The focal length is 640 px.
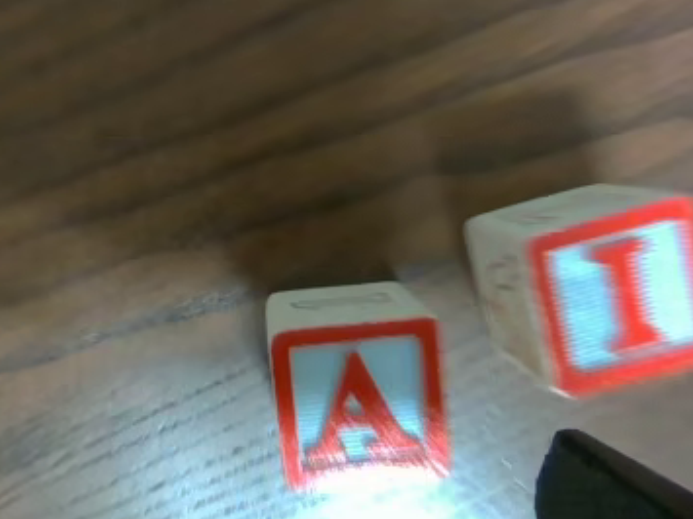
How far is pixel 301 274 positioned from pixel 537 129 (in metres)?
0.058

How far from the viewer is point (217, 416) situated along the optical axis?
141mm

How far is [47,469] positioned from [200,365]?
4.3 centimetres

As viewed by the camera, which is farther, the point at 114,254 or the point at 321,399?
the point at 114,254

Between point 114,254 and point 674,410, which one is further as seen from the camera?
point 674,410

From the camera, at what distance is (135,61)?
0.126 meters

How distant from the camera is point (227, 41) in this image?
0.128m

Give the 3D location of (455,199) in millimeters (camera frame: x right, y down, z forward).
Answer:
(23, -13, 140)

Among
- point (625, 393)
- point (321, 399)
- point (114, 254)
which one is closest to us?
point (321, 399)

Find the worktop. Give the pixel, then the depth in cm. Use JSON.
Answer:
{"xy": [2, 118], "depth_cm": 12.3}

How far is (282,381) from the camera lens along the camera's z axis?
0.110 m

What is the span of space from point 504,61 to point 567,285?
5.1 cm

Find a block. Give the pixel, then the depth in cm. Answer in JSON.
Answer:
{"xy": [360, 397], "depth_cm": 11.2}

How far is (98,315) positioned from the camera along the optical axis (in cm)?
13.3

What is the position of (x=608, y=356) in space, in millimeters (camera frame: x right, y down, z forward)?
(44, 16, 118)

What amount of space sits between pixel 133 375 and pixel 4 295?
0.110ft

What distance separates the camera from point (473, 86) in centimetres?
13.7

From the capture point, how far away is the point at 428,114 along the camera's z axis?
137mm

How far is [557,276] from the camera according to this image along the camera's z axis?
0.114 metres
